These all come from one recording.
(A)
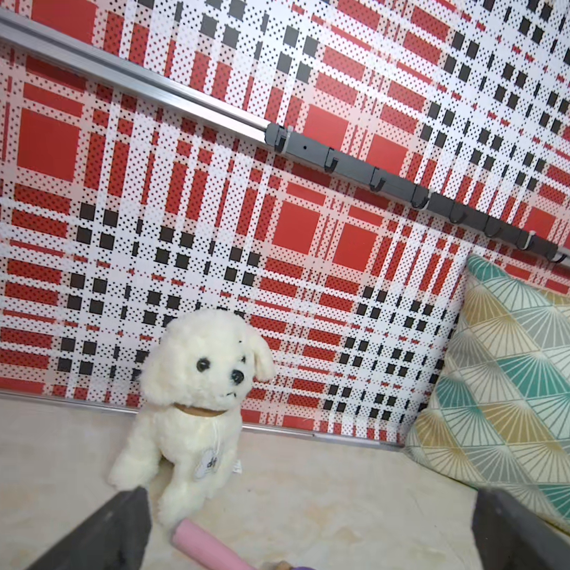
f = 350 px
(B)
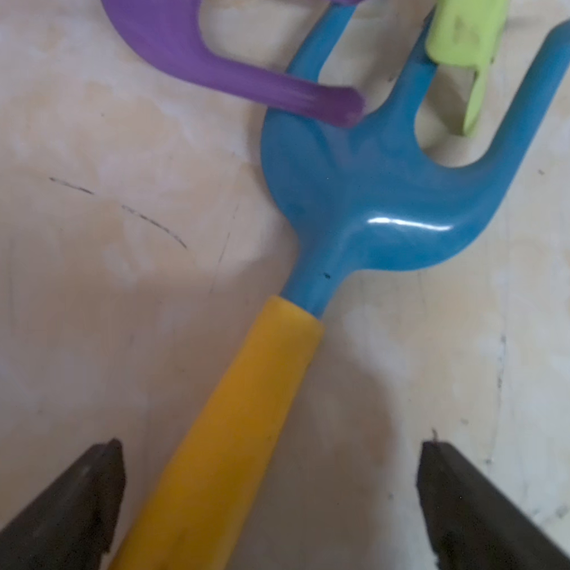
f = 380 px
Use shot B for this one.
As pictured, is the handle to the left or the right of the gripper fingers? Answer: Left
